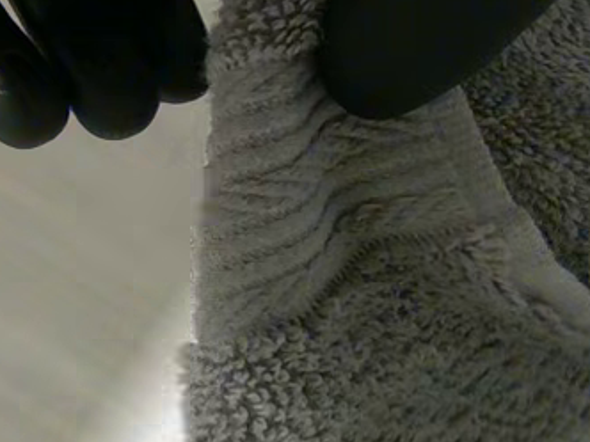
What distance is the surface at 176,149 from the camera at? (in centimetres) 57.1 centimetres
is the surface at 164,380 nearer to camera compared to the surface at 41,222 no
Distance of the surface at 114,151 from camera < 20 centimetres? no
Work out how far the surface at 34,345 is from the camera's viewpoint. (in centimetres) 56.3 centimetres
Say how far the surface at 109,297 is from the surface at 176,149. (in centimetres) 13.6 centimetres
